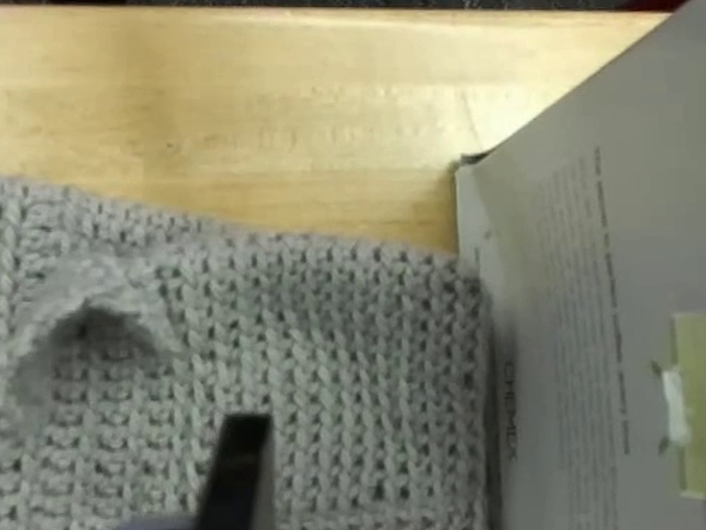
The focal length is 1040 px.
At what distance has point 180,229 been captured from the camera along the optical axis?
0.291 m

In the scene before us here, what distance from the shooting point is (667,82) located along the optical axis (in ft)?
0.669

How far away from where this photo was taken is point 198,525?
122 mm

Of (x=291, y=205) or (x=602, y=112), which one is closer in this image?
(x=602, y=112)

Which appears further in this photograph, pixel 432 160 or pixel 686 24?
pixel 432 160

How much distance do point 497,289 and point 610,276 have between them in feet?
0.251

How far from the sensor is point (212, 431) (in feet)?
0.909

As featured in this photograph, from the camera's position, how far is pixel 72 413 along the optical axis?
0.271 metres

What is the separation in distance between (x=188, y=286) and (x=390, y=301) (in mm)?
54

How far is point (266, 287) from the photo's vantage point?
278 millimetres

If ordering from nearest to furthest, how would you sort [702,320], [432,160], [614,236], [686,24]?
1. [702,320]
2. [686,24]
3. [614,236]
4. [432,160]

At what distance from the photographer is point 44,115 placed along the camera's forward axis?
0.303 metres

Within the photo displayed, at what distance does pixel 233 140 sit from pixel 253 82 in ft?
0.063

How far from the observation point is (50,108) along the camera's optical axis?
0.303m

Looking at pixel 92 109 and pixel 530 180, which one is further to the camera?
pixel 92 109

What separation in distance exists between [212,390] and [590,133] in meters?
0.118

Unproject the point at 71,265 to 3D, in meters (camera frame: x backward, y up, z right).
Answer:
(-0.269, 0.000, -0.073)

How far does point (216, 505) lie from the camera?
0.125 m

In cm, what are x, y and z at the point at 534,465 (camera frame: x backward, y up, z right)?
(-27.1, -5.3, 4.8)

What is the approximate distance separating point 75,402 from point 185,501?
0.039m

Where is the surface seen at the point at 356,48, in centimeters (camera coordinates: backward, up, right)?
(-32.8, 6.7, 0.1)

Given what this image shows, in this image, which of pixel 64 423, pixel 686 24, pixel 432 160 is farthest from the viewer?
pixel 432 160

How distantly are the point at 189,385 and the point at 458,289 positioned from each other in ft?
0.251
